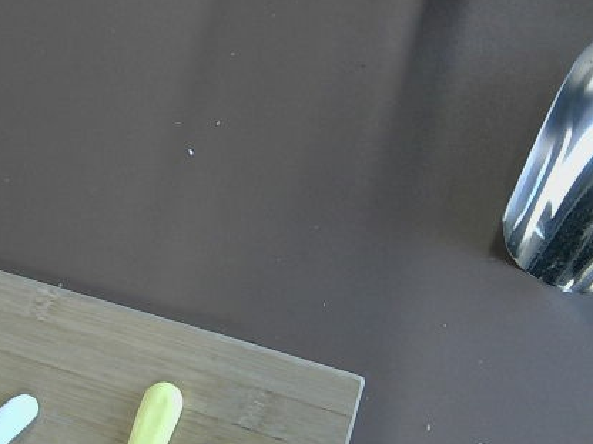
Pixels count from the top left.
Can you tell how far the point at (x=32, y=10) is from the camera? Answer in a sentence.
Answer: The depth is 420 millimeters.
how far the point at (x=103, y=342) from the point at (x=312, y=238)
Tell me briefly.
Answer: Around 131 millimeters, point to point.
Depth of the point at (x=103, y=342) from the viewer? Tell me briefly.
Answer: 370 millimeters, roughly.
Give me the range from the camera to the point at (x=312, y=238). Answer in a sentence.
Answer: It's about 375 millimeters away.
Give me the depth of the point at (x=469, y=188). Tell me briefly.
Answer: Around 365 millimeters.
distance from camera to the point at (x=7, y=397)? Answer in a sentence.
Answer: It's about 374 millimeters away.
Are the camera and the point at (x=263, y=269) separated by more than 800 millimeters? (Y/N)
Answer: N
